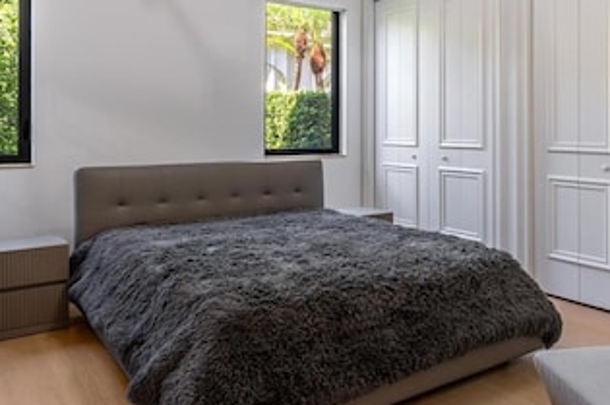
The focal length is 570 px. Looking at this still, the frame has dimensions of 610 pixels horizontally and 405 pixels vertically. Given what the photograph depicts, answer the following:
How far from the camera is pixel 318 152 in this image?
509 centimetres

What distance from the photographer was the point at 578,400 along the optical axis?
178cm

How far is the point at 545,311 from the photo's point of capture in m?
2.67

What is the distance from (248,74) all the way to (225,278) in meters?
2.51

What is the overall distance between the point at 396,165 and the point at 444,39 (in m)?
1.16

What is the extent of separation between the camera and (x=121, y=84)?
4.05m

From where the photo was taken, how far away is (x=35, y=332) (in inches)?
133

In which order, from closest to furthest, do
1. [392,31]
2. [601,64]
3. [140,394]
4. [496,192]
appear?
[140,394]
[601,64]
[496,192]
[392,31]

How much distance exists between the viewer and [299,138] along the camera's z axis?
498 centimetres

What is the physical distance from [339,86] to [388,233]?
224 cm

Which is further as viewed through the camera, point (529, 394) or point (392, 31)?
point (392, 31)

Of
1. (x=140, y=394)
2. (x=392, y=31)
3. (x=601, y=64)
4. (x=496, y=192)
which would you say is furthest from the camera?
(x=392, y=31)

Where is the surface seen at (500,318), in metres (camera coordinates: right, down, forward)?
(0.86, 0.50, 2.51)

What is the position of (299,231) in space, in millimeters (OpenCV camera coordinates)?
(-19, 155, 3405)

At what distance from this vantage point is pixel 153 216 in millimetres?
3899

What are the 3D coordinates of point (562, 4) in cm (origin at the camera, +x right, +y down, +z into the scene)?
(166, -127, 342)

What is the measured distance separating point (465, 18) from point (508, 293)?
235 centimetres

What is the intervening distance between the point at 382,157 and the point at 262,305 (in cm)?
311

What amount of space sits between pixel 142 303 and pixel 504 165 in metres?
2.57

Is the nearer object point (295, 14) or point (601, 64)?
point (601, 64)

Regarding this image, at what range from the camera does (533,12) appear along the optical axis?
3.61 meters

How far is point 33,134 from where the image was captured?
3811 millimetres

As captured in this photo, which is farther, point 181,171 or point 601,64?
point 181,171
